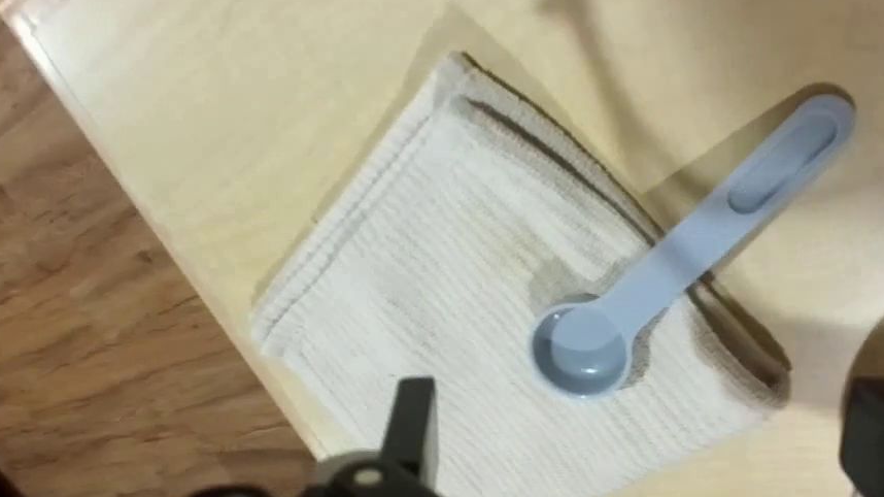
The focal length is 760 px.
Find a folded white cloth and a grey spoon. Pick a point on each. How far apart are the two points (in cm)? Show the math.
Folded white cloth: pixel (447, 261), depth ≈ 32.8 cm
Grey spoon: pixel (679, 261), depth ≈ 27.5 cm
Gap across the image ≈ 8.8 cm
Depth gap = 32.8 − 27.5 = 5.3 cm
Distance = √(gap across the image² + depth gap²) = √(8.8² + 5.3²) = 10.3 cm
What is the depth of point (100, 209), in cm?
185.1
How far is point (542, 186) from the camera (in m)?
0.272
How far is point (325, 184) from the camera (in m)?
0.350
